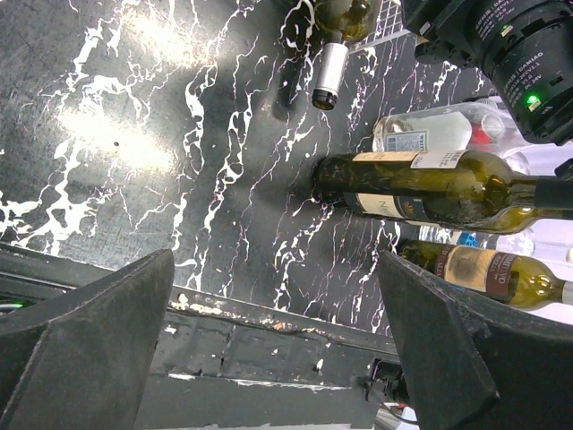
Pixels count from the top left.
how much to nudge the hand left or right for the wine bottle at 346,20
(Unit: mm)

I'd say 76 millimeters right.

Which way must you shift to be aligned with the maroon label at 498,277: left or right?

Pretty sure it's right.

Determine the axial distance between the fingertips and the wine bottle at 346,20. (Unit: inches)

Around 13.4 inches forward.

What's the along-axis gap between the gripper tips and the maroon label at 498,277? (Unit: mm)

Looks like 155 millimeters.

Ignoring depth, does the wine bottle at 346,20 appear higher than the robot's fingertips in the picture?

Yes.

